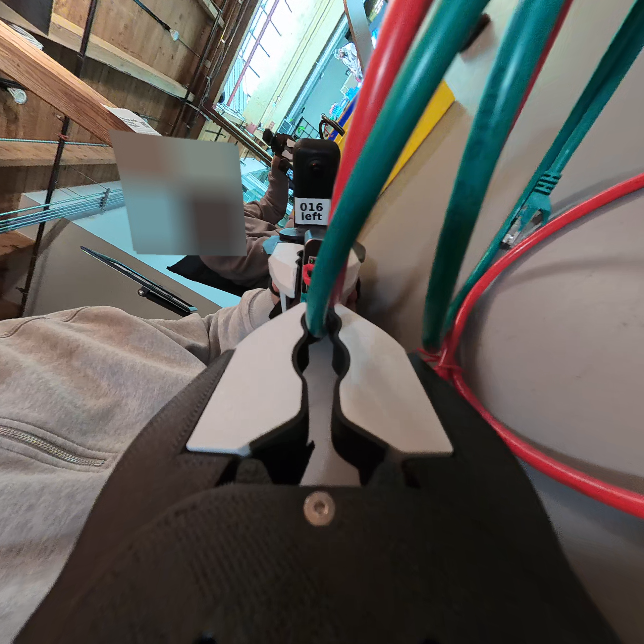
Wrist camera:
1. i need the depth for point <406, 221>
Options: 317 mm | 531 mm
317 mm
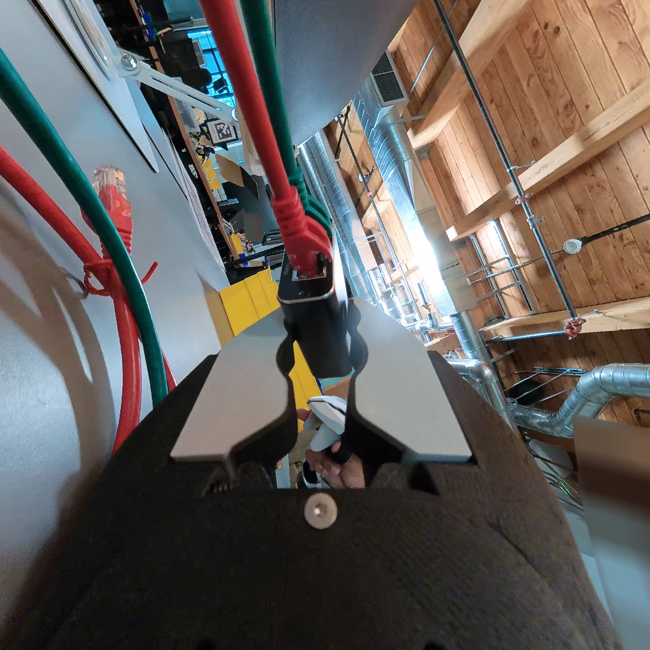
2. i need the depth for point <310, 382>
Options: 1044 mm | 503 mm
503 mm
